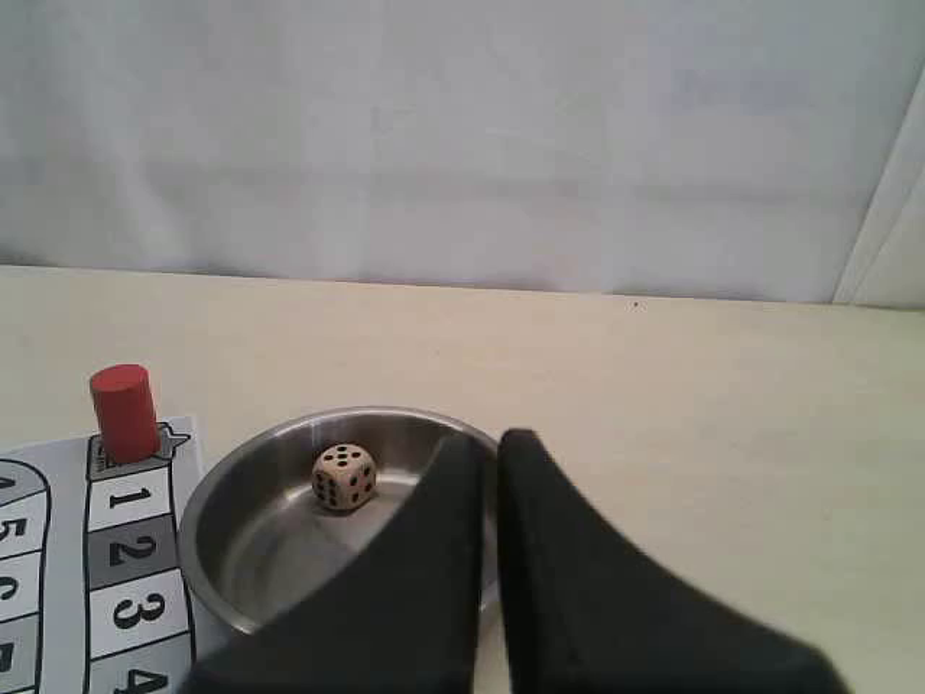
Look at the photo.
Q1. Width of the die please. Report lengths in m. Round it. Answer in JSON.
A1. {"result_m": 0.04}

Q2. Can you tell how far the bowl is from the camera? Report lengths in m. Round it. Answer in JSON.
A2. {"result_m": 0.39}

